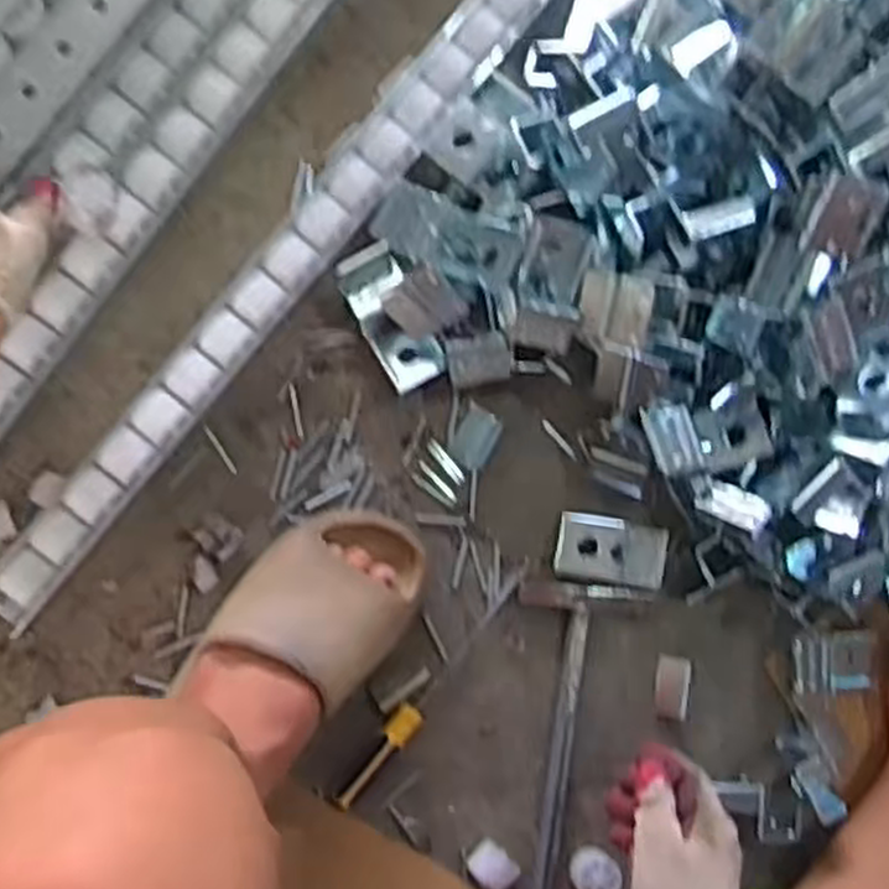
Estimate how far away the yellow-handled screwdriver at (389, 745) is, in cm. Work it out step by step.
Opposite edges: (417, 707), (334, 803)
Actual size across the view ≈ 9.4 cm
Size in pixels = √((417 − 334)² + (803 − 707)²) = 127 px
Focal length ≈ 980 px
Distance from the camera = focal length × actual size / size in pixels = 980 × 9.4 / 127 = 72.5 cm
